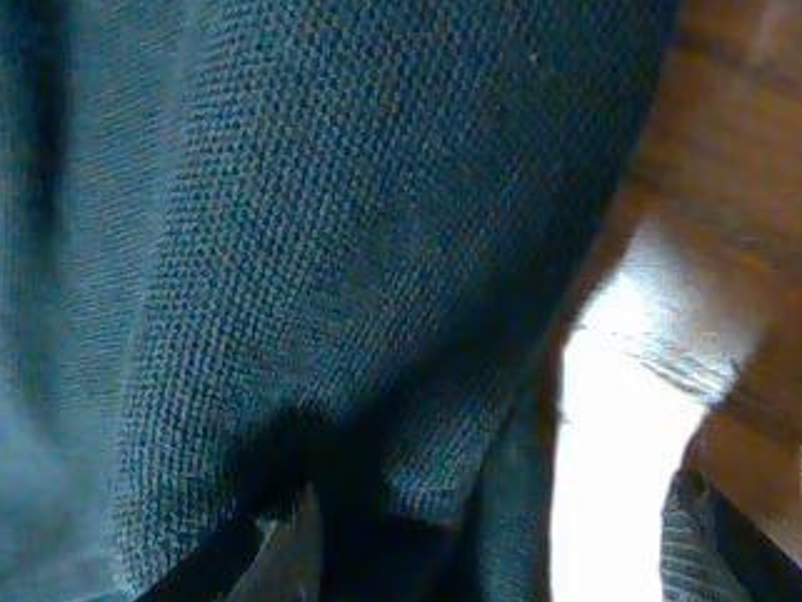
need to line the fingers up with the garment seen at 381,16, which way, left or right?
left

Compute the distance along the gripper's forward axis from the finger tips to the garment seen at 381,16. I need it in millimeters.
7

